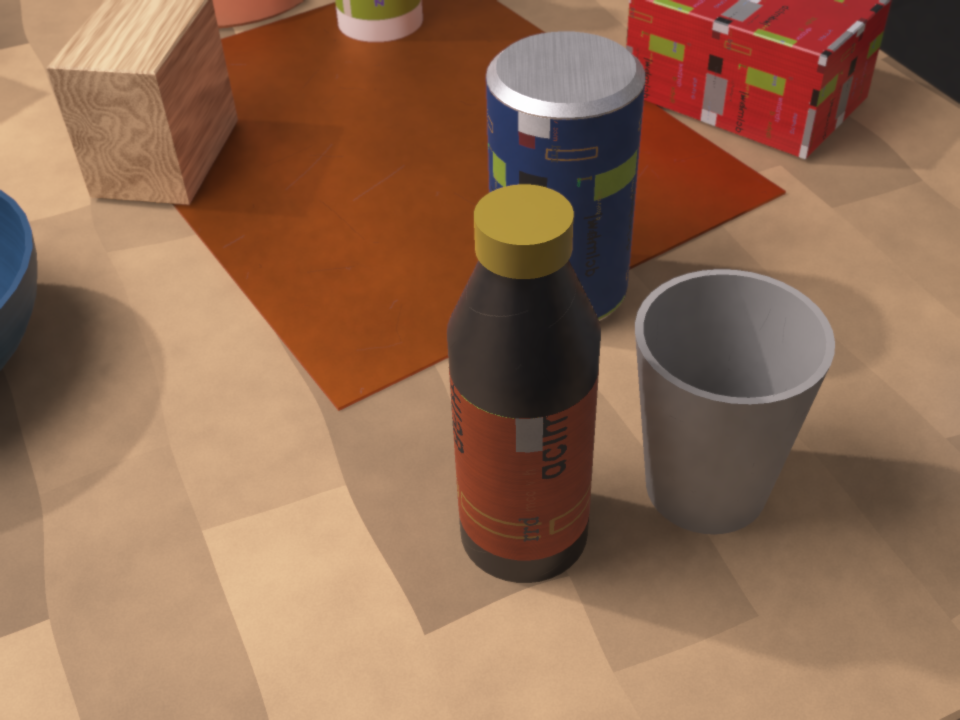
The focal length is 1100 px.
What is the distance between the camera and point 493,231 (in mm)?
326

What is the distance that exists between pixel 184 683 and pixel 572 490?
0.156 meters

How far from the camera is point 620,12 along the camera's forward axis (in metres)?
0.746

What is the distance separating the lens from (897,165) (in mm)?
611

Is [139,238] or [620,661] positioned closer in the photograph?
[620,661]

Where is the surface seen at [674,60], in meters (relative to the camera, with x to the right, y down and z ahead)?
(0.111, -0.171, 0.631)

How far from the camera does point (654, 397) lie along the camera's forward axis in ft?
1.292

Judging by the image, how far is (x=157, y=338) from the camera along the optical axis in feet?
1.733

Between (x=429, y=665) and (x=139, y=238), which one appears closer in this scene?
(x=429, y=665)

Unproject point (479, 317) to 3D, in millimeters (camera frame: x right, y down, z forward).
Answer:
(0, -13, 345)

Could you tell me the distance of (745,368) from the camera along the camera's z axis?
43.9 centimetres

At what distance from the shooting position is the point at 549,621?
0.411m

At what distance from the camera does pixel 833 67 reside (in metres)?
0.584

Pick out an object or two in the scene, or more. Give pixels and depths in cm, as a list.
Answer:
- block (145, 98): 55.5 cm
- bottle (524, 389): 34.9 cm

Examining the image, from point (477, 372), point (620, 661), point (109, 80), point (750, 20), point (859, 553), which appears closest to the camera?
point (477, 372)

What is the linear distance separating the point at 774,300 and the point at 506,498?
127 mm

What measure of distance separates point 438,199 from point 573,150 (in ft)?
0.533

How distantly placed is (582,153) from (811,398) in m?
0.138
